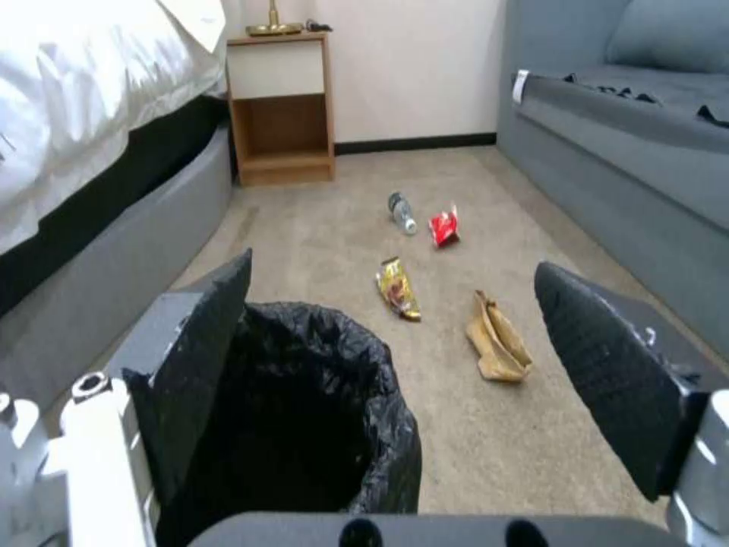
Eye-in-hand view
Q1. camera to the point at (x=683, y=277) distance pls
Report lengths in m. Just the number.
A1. 0.795

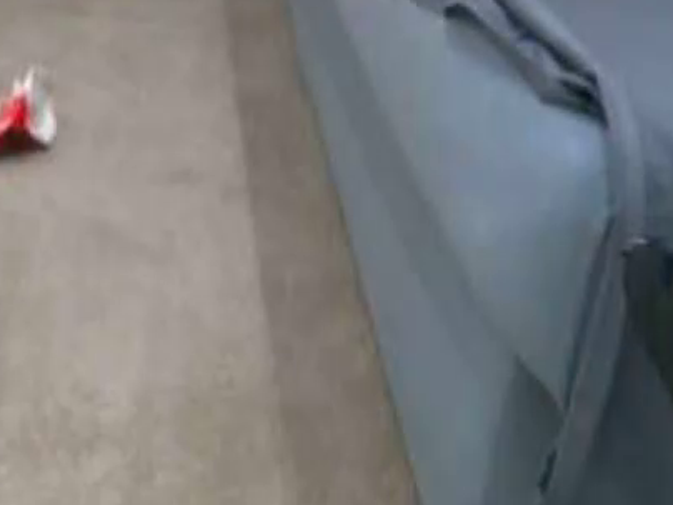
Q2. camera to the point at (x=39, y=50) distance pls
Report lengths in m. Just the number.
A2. 1.355

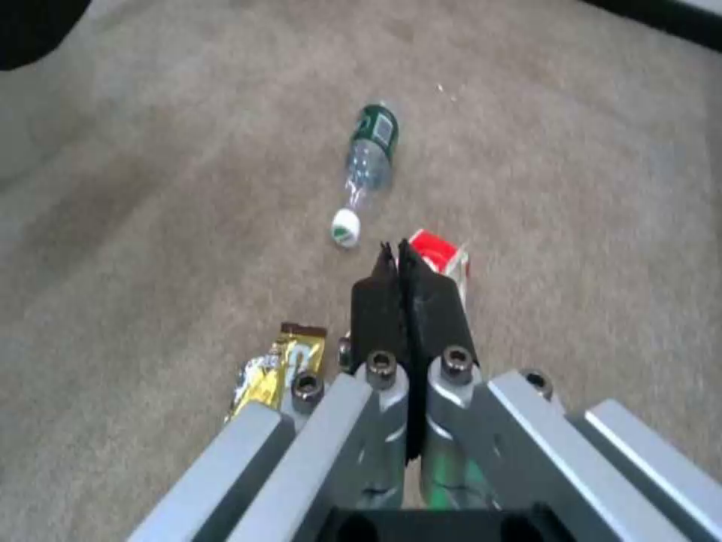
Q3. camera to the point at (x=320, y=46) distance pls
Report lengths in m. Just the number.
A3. 0.654

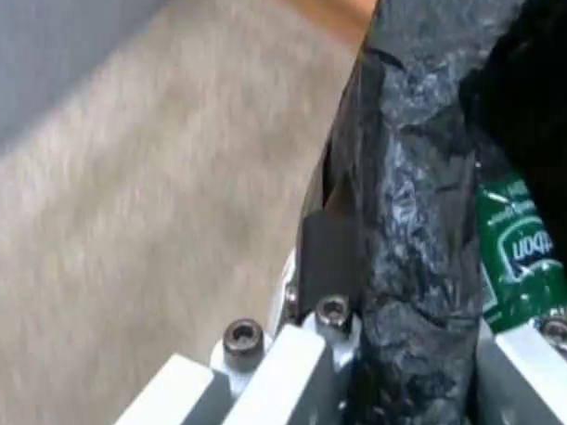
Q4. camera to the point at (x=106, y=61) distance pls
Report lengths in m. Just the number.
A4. 0.600

